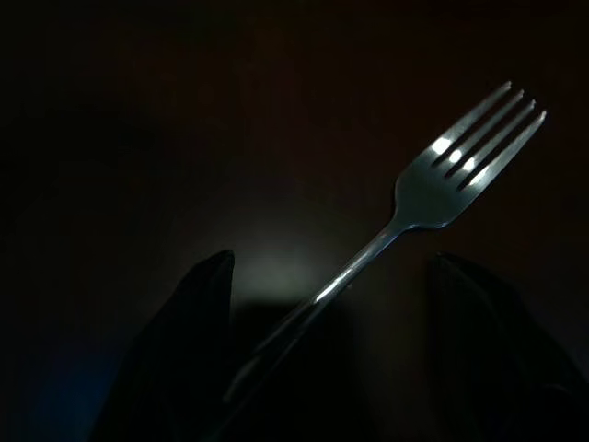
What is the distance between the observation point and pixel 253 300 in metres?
0.09

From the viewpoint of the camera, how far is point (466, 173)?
114mm

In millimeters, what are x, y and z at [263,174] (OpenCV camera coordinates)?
(-9, -12, 107)

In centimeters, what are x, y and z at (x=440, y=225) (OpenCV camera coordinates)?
(4.4, 0.3, 11.1)

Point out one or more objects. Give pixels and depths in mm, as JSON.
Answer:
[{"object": "silver fork", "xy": [433, 189], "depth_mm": 114}]

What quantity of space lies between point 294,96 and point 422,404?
95 millimetres

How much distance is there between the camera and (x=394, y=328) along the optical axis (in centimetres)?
10.2

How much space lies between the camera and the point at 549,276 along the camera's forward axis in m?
0.10

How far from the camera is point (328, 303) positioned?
0.343 ft

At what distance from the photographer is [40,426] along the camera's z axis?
87mm

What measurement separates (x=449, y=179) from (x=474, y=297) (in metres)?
0.05

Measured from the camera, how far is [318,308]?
0.10 m

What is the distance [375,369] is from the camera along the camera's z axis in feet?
0.33

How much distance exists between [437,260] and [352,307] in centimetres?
2.7

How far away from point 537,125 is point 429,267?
0.05m
